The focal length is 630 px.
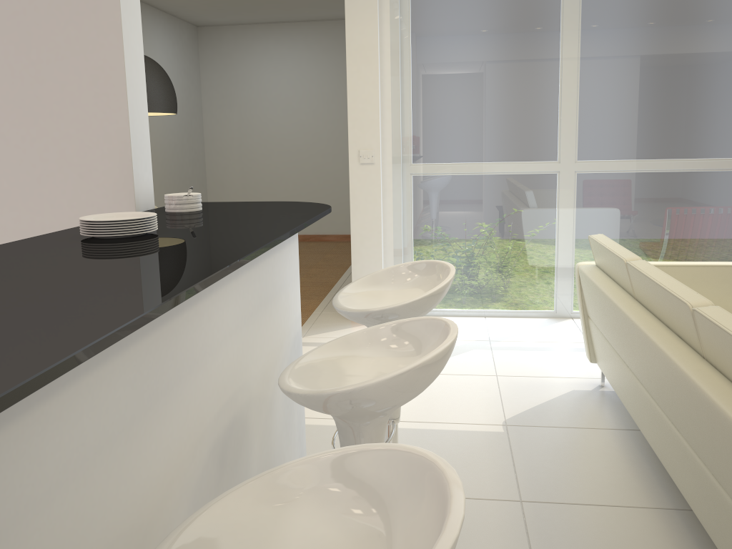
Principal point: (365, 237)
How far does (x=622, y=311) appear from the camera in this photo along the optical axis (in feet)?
8.76

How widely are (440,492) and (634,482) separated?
223cm

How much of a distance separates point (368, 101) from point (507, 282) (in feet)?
6.10

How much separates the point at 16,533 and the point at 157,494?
42cm

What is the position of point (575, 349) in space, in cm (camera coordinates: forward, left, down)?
(439, -146, 78)

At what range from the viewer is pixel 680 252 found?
4989mm

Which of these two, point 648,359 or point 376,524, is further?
point 648,359

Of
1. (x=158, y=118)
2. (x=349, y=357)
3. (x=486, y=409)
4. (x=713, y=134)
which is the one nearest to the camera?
(x=349, y=357)

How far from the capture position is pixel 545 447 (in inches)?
119

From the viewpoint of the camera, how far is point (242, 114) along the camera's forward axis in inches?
370

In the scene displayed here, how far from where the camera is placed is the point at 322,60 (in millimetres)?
9122

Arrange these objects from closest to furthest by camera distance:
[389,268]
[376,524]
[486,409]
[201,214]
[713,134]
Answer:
[376,524] < [201,214] < [389,268] < [486,409] < [713,134]

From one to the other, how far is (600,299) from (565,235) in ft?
6.73

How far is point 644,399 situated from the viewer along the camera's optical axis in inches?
102

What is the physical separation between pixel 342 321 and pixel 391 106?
1787 millimetres

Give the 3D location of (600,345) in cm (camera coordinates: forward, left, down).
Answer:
(338, -125, 58)

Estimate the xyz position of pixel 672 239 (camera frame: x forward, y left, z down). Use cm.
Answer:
(498, -241, 2)

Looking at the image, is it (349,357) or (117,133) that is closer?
(349,357)

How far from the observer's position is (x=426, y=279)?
238cm

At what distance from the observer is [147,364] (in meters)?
1.19

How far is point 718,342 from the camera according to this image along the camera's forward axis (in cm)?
187

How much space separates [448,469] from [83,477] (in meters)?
0.57

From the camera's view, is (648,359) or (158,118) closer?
(648,359)
